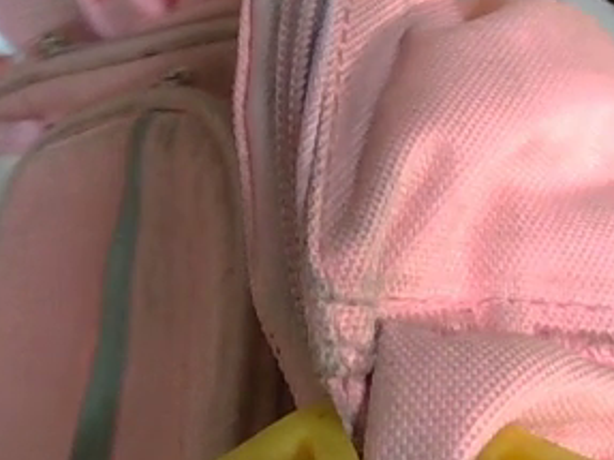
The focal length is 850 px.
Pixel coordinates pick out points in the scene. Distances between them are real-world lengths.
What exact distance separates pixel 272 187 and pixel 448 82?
26 millimetres

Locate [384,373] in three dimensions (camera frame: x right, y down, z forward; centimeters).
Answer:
(0.8, 1.5, 8.9)

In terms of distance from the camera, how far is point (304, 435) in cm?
8.8

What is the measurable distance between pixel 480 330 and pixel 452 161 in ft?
0.06

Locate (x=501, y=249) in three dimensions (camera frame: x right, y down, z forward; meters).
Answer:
(0.023, 0.002, 0.098)

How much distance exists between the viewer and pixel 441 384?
3.35 inches

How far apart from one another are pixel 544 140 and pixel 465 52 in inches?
0.59

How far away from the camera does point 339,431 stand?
90 mm

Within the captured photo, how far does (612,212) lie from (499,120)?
0.060 ft

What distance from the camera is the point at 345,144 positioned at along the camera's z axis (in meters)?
0.10

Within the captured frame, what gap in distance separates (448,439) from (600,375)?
0.070 ft

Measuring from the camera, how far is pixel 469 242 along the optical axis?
98 millimetres

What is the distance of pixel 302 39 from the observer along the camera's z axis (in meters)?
0.11

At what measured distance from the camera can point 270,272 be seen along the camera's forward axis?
106 mm

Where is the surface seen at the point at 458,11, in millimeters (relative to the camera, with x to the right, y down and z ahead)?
(21, -30, 115)

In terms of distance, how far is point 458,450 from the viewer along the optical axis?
0.08 meters

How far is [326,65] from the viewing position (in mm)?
106

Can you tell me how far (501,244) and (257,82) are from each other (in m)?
0.04
